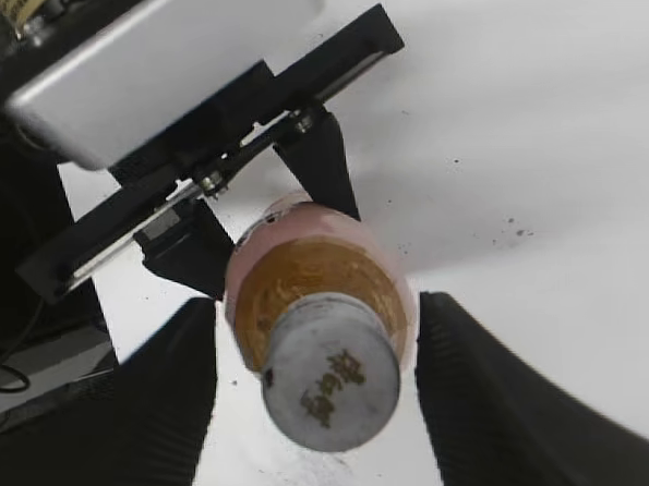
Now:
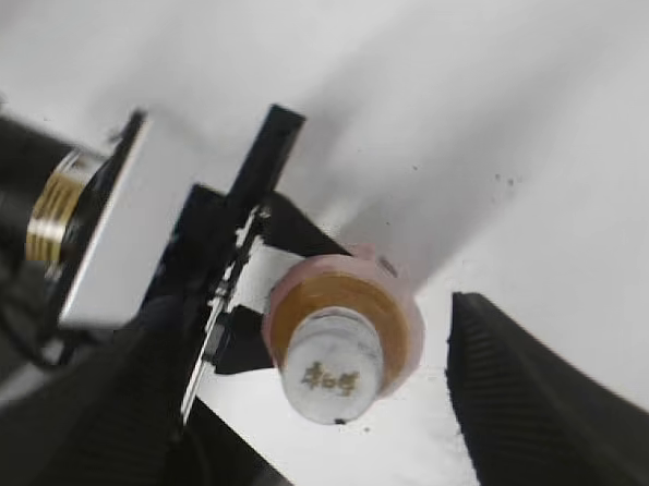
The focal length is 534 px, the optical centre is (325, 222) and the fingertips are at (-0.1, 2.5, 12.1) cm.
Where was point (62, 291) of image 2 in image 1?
[31, 67]
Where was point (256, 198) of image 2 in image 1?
[300, 102]
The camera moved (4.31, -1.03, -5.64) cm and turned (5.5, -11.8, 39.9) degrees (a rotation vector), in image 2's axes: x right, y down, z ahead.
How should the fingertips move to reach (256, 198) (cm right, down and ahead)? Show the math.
Same point in image 1: (300, 102)
Lens distortion: small
With the camera's turn undone = (300, 102) rotated by (-5.5, 11.8, -39.9) degrees = (348, 158)
Shift in x = 348 - 256 = 92 px
Pixels from centre = 348 - 325 = 23 px
Depth = (focal length · move right - pixels from centre · move ahead) / shift = (534 · 4.31 - 23 · (-5.64)) / 92 = (2301.54 - (-129.72)) / 92 = 2431.26 / 92 = 26.4 cm
Right of the camera = (x - centre x) · depth / focal length = (256 - 325) · 26.4 / 534 = -3.4 cm
Down from the camera = (y - centre y) · depth / focal length = (198 - 222) · 26.4 / 534 = -1.2 cm
Offset = (right, down, depth) - fingertips = (-3.4, -1.2, 26.4) - (-0.1, 2.5, 12.1) = (-3.3, -3.7, 14.3) cm
Between the fingers? no
